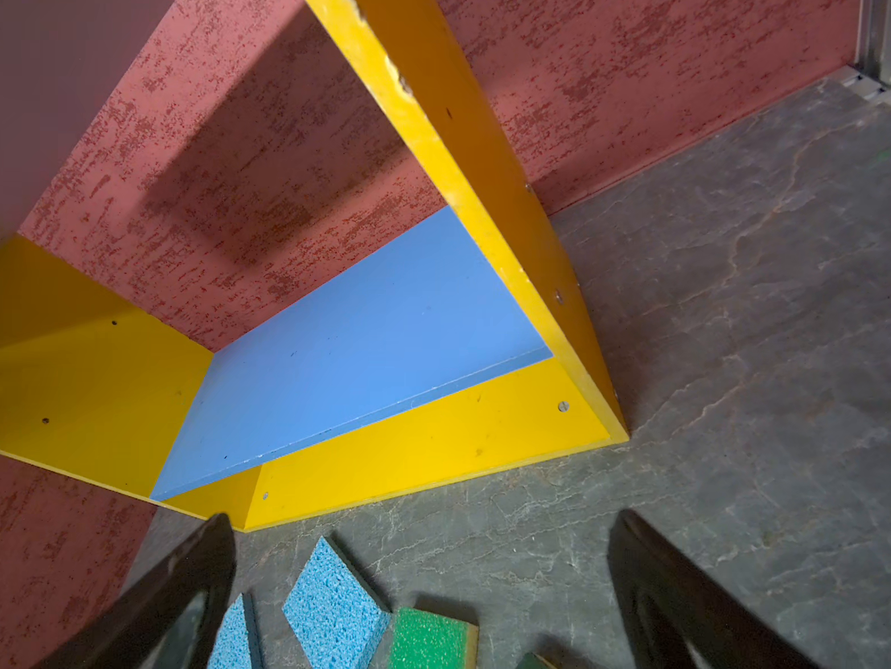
- Is the blue board located at column 417, row 325 within 100 mm of the gripper's fingertips, taking the shortest straight path?
- No
- Left or right in the image: which way should the light blue sponge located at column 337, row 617 be moved to line up with the gripper?
- Right
- Gripper should approach the light blue sponge. Up or down in the image?
- Down
